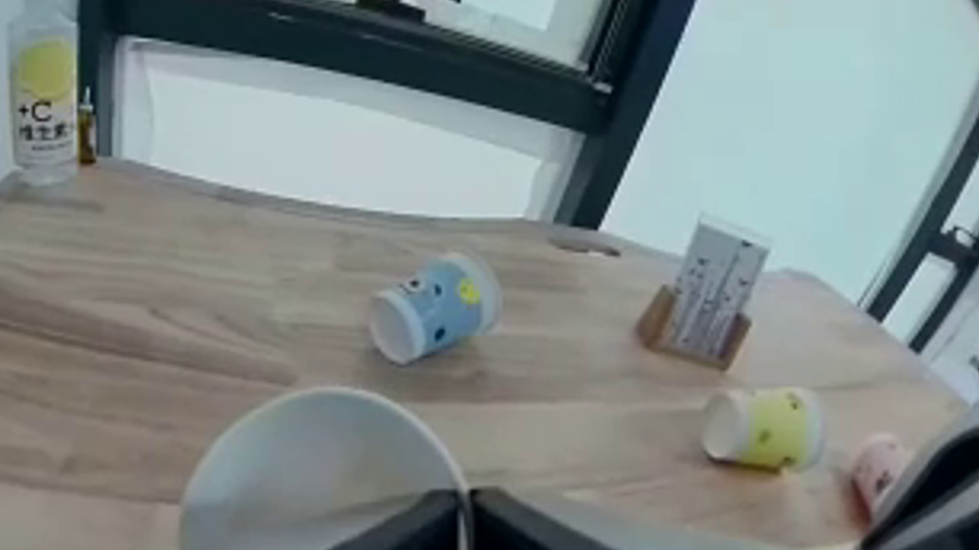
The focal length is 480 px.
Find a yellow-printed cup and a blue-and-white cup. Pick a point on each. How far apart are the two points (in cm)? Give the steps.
Yellow-printed cup: pixel (772, 430), depth ≈ 31.5 cm
Blue-and-white cup: pixel (446, 305), depth ≈ 34.6 cm
Difference across the image ≈ 26.7 cm
Depth difference = 34.6 - 31.5 = 3.1 cm
Total distance = sqrt(difference across the image^2 + depth difference^2) = sqrt(26.7^2 + 3.1^2) = 26.9 cm
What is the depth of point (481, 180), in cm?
95.5
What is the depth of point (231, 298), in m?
0.357
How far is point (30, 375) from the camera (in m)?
0.235
